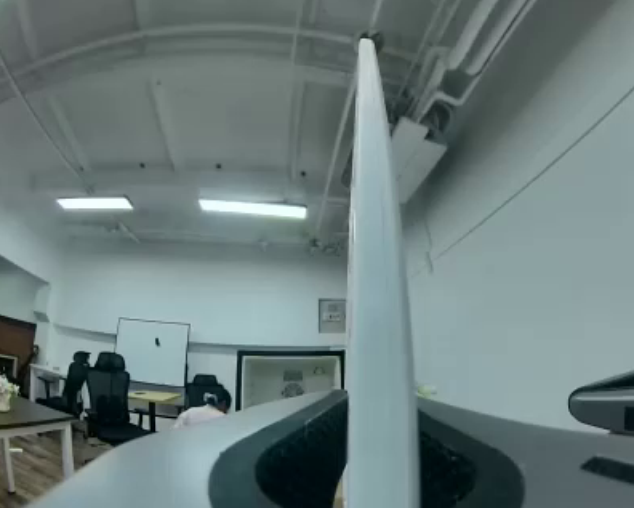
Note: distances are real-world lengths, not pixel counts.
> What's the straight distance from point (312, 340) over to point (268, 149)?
About 2.72 meters.
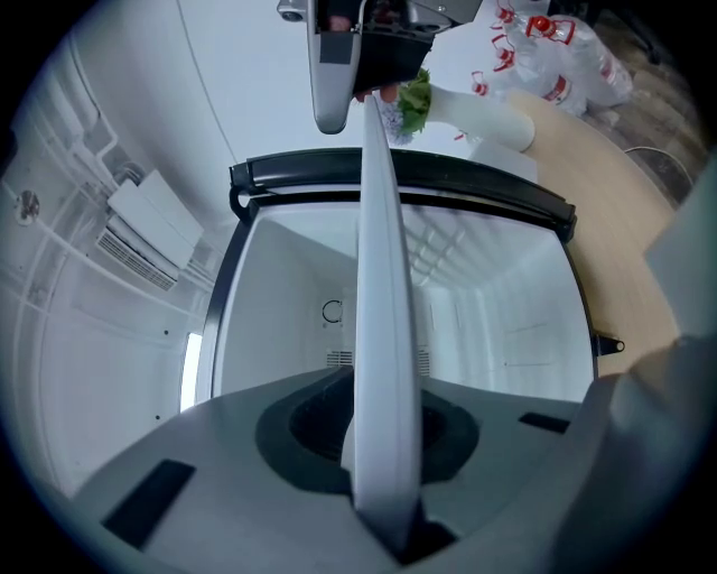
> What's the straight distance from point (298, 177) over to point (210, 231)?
About 2.56 meters.
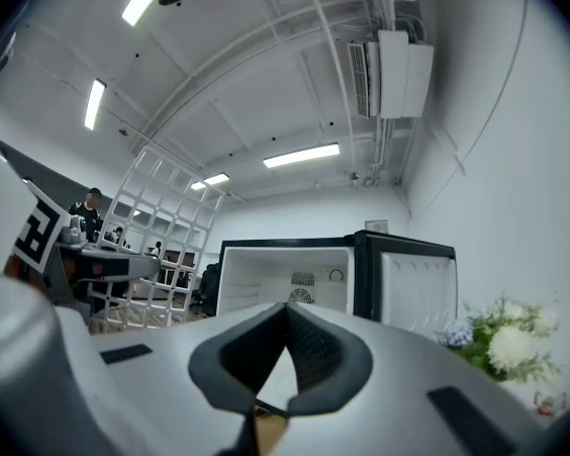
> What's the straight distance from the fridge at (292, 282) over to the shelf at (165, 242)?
About 0.45 meters.
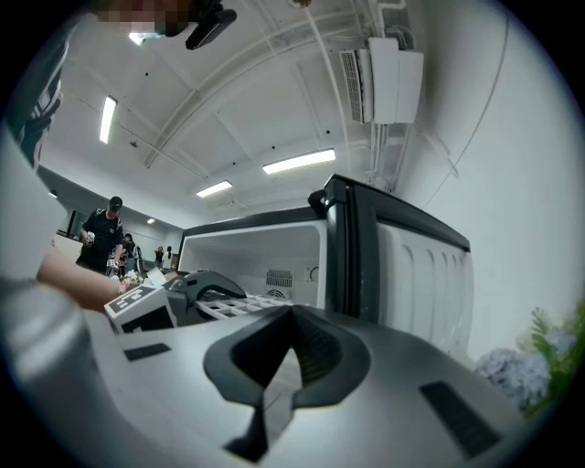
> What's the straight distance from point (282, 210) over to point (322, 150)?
About 2.05 meters.
